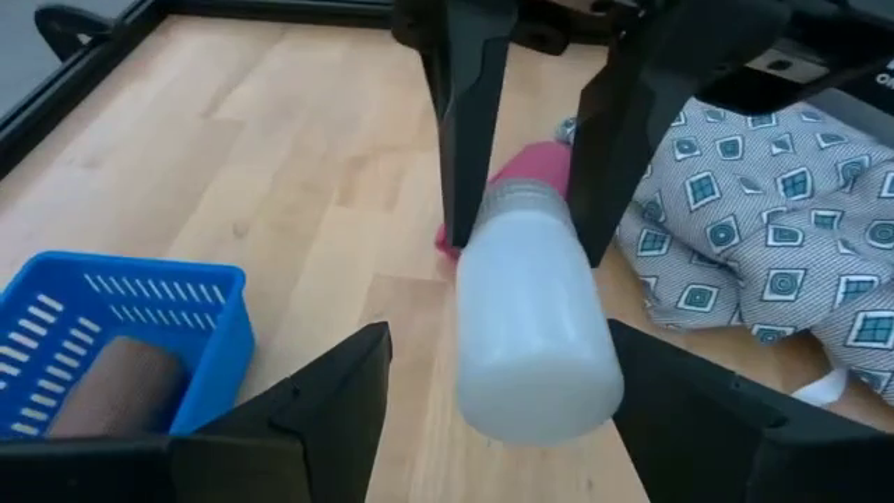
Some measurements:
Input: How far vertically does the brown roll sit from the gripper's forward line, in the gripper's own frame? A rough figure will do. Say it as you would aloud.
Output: down by seven centimetres
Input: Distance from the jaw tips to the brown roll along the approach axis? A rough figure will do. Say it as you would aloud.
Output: seven centimetres
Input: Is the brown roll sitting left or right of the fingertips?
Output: left
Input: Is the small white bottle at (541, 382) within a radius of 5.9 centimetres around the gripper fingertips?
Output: yes
